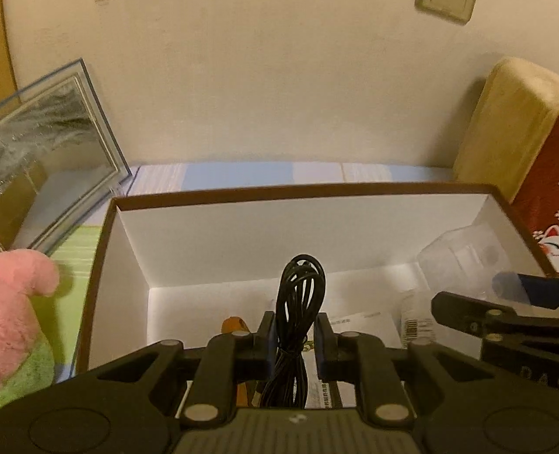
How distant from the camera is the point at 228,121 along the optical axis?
402 mm

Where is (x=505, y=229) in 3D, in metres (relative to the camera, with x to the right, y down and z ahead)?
(0.211, 0.000, 0.252)

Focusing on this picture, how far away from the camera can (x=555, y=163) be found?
0.215 m

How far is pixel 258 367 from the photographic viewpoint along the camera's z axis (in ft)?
0.308

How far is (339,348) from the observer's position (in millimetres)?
101

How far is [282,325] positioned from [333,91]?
0.336 meters

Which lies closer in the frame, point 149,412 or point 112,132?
point 149,412

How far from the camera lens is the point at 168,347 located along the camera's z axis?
90 mm

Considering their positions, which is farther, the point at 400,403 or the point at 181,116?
the point at 181,116

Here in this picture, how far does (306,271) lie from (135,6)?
0.344m

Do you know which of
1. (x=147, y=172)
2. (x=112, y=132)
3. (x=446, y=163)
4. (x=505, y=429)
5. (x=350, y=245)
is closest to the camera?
(x=505, y=429)

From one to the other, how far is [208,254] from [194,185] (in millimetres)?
162

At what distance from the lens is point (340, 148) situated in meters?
0.451

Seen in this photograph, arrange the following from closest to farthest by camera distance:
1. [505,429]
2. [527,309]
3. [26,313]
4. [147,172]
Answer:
[505,429] → [527,309] → [26,313] → [147,172]

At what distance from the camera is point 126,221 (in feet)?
0.748

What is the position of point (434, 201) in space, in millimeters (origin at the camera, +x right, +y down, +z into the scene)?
(136, -24, 264)

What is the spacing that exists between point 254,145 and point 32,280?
0.319 meters

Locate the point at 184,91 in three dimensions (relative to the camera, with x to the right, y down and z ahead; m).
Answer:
(-0.117, -0.167, 0.364)

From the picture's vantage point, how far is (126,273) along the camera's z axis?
231 millimetres

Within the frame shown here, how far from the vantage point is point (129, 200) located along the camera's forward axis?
217 millimetres

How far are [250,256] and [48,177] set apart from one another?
0.246 meters

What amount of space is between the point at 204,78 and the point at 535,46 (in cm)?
48.5

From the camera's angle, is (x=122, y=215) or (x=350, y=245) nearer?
(x=122, y=215)
